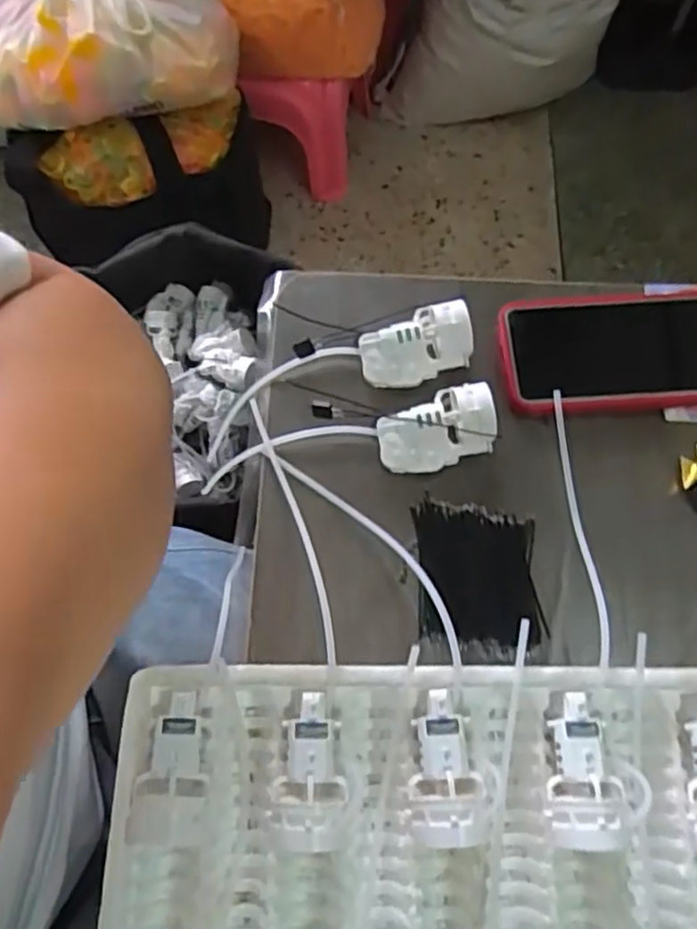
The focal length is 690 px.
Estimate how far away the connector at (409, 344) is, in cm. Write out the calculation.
Opposite edges: (361, 369), (471, 326)
Real size ~ 7.2 cm
Apparent size = sqrt((471 - 361)**2 + (369 - 326)**2) = 118 px
Distance = focal length * real size / apparent size = 690 * 7.2 / 118 = 42.1 cm
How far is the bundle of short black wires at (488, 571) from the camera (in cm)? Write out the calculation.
Opposite edges: (477, 505), (478, 664)
Real size ~ 9.1 cm
Apparent size = sqrt((478 - 477)**2 + (664 - 505)**2) = 159 px
Distance = focal length * real size / apparent size = 690 * 9.1 / 159 = 39.5 cm
